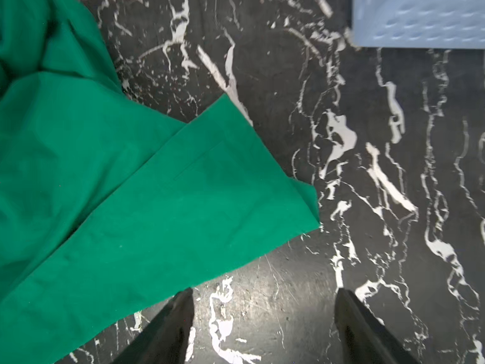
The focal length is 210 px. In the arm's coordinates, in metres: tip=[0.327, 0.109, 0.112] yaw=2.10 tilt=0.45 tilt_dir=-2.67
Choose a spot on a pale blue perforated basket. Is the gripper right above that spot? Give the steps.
Pale blue perforated basket: at (463, 21)
Spot straight below the gripper: (263, 241)
Error right in the image ≈ 0.140 m
Error up in the image ≈ 0.158 m
Image right, in the arm's axes = (cos(yaw), sin(yaw)) = (cos(2.10), sin(2.10)) = (-0.505, 0.863)
Image up, in the arm's axes = (-sin(yaw), cos(yaw)) = (-0.863, -0.505)
Move = error right × image right + error up × image up = 0.140 × (-0.505, 0.863) + 0.158 × (-0.863, -0.505) = (-0.207, 0.041) m
Goal = tip + move = (0.327, 0.109) + (-0.207, 0.041) = (0.120, 0.150) m
Distance to move = √((-0.207)² + 0.041²) = 0.211 m
Lined up (within 0.02 m)? 0.211 ≥ 0.02, so no
